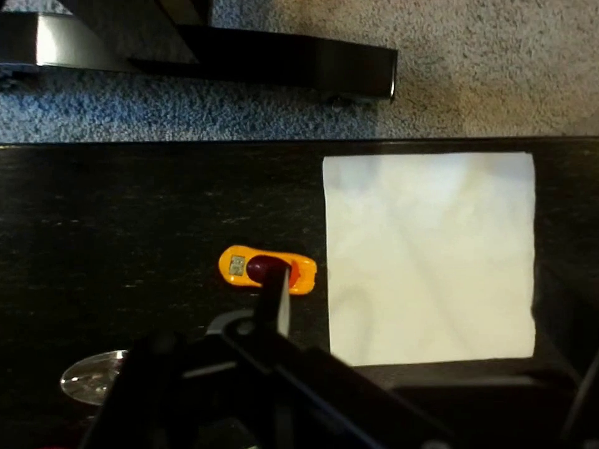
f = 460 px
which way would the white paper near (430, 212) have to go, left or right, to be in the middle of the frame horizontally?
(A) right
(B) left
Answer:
B
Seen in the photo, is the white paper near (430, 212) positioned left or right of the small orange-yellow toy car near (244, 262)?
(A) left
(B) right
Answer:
B
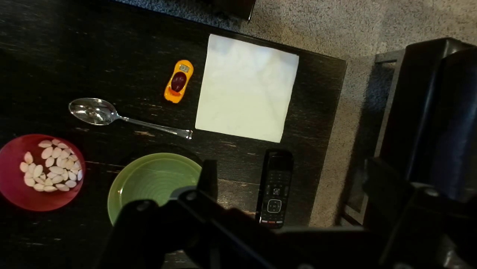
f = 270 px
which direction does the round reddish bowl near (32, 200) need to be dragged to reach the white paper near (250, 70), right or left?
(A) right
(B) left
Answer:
A
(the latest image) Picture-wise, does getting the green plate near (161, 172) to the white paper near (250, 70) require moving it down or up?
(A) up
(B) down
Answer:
A
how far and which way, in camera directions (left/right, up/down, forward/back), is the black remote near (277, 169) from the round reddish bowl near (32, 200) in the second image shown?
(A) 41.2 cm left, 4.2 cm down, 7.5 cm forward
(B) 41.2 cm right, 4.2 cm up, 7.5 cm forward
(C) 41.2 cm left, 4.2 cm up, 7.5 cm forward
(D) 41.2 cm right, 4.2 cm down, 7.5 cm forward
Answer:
B
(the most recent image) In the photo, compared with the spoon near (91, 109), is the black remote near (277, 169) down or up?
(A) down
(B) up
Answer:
A
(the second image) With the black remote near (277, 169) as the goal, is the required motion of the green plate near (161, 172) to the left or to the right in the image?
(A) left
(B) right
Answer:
B
